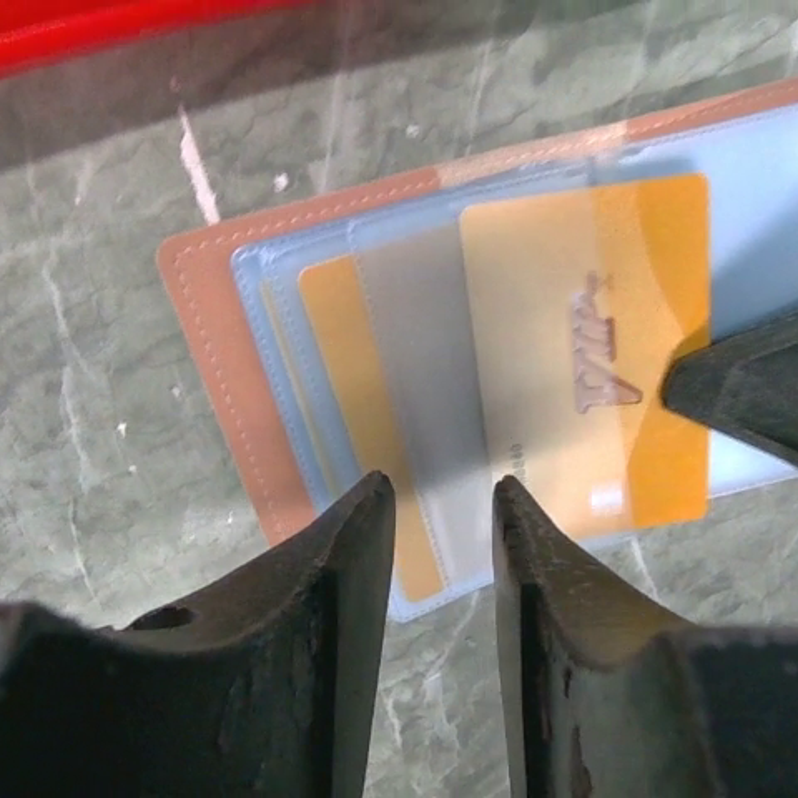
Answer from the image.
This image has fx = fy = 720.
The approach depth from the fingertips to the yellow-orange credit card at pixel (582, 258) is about 44 millimeters.
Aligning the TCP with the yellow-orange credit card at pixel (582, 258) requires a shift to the right.
